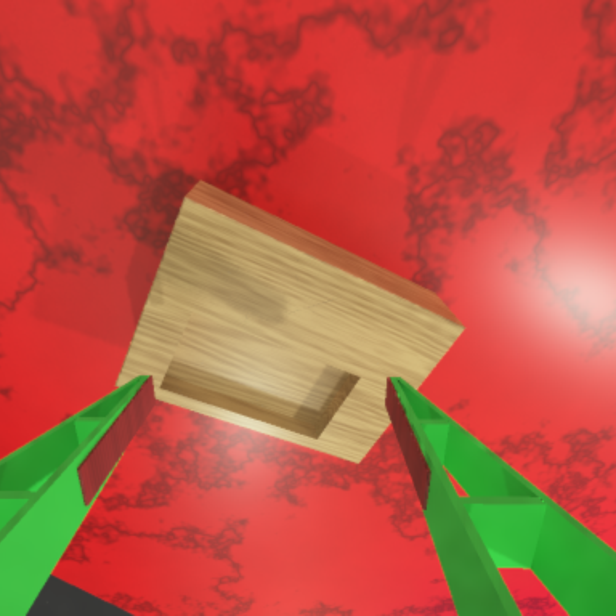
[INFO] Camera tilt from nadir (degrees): 28
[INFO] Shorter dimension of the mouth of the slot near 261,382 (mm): 35
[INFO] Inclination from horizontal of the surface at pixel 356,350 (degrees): 0
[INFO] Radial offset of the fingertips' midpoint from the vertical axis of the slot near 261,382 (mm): 16
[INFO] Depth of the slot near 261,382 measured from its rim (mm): 8
